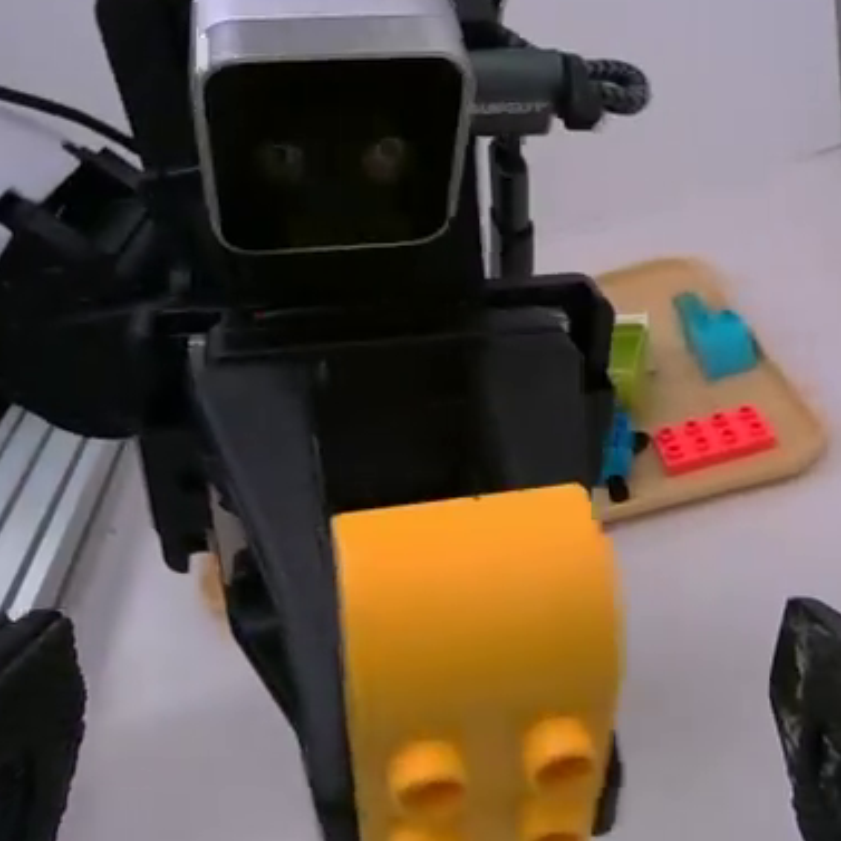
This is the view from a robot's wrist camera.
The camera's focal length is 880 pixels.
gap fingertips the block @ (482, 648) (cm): 0.7
